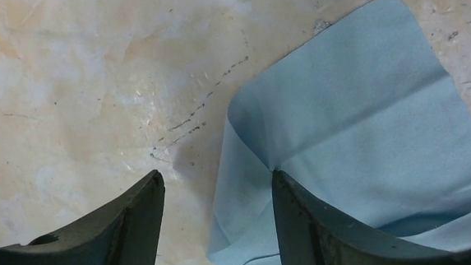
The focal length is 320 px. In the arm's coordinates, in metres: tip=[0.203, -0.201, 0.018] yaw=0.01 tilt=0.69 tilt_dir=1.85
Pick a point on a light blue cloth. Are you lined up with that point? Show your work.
Light blue cloth: at (358, 113)
Spot straight below the gripper: (221, 175)
Offset right in the picture ≈ 0.060 m
Offset up in the picture ≈ 0.031 m
Picture right, in the arm's axes = (cos(yaw), sin(yaw)) = (cos(0.01), sin(0.01)) = (1.000, 0.010)
Picture up, in the arm's axes = (-sin(yaw), cos(yaw)) = (-0.010, 1.000)
Move = offset right × picture right + offset up × picture up = 0.060 × (1.000, 0.010) + 0.031 × (-0.010, 1.000) = (0.060, 0.032) m
Target = tip + move = (0.203, -0.201) + (0.060, 0.032) = (0.263, -0.169) m
Distance to move = √(0.060² + 0.032²) = 0.068 m
Lined up (within 0.02 m)? 0.068 ≥ 0.02, so no
